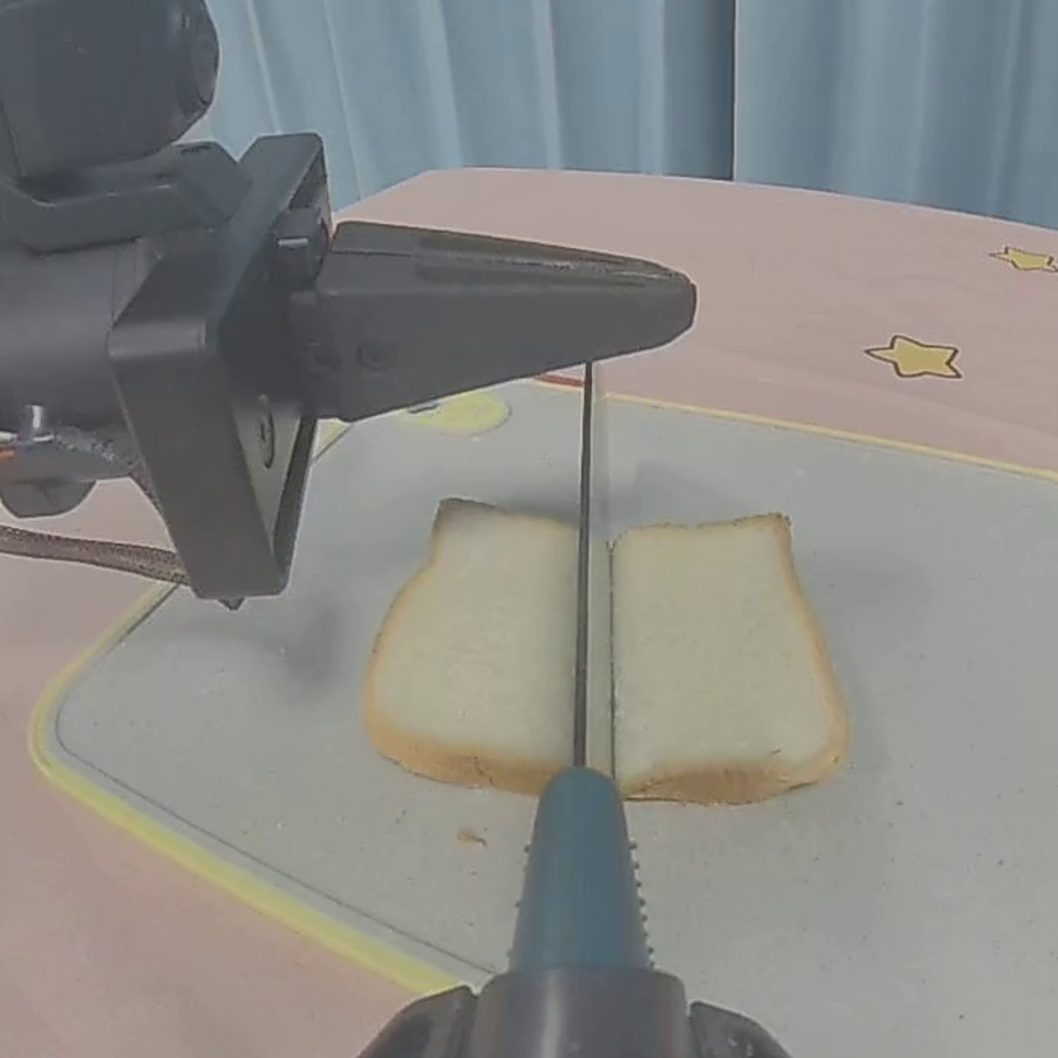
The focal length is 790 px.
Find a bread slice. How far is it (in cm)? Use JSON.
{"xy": [715, 639], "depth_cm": 17.1}
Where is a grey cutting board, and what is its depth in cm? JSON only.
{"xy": [937, 922], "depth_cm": 13.0}
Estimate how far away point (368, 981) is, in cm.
13.2
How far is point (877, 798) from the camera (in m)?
0.149
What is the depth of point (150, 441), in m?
0.100
